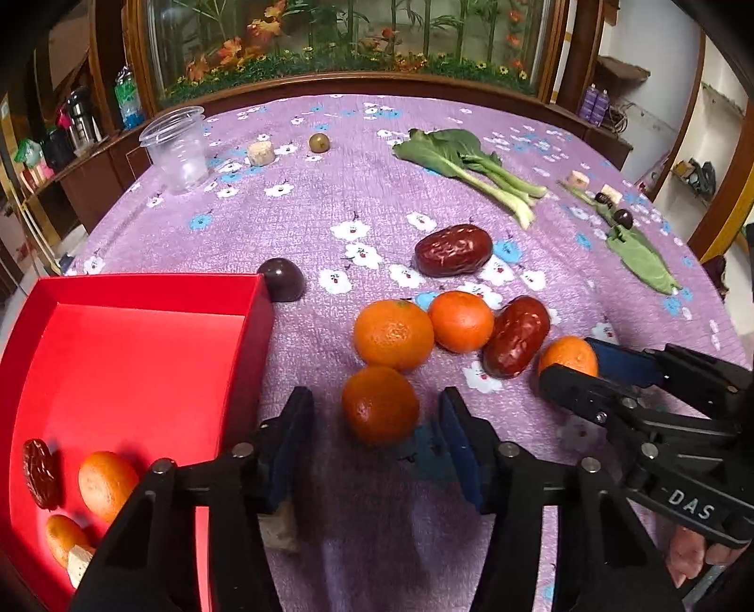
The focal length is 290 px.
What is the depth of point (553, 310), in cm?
16.2
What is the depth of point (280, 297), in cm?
15.4
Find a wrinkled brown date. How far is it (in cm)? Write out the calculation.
Position in the image: (459, 249)
Edges: (449, 227), (457, 274)
Size in pixels = √((457 − 449)² + (274 − 227)²) = 48 px
Physical size ≈ 2.9 cm
Depth = focal length × physical size / size in pixels = 290 × 2.9 / 48 = 17.5 cm
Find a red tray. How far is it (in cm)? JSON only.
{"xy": [145, 368], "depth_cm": 12.4}
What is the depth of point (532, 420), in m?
0.124
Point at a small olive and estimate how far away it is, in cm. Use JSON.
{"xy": [318, 143], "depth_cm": 27.2}
